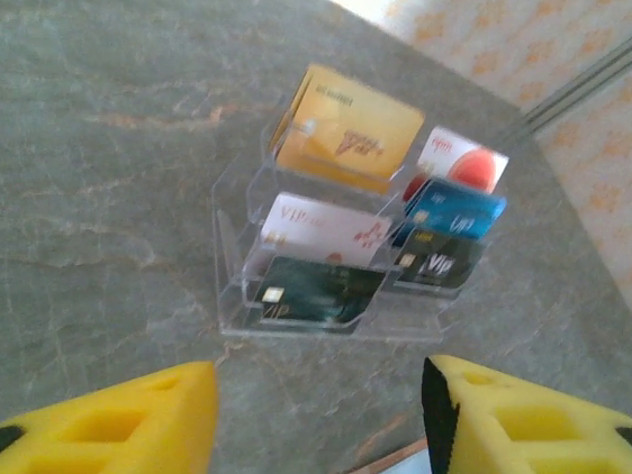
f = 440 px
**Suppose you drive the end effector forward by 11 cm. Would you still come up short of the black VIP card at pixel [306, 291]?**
yes

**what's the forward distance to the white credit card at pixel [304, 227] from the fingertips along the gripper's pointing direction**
6.2 in

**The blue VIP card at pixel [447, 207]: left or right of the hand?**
right

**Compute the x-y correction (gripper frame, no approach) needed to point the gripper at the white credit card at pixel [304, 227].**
0.4 in to the left / 1.8 in down

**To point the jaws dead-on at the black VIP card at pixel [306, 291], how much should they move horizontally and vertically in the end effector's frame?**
0.3 in to the left / 3.3 in down

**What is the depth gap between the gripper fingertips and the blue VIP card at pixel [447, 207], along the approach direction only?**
8.4 in

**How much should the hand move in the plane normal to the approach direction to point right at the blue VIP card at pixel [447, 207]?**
3.5 in to the right / 2.2 in down

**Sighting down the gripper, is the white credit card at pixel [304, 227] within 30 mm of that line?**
no

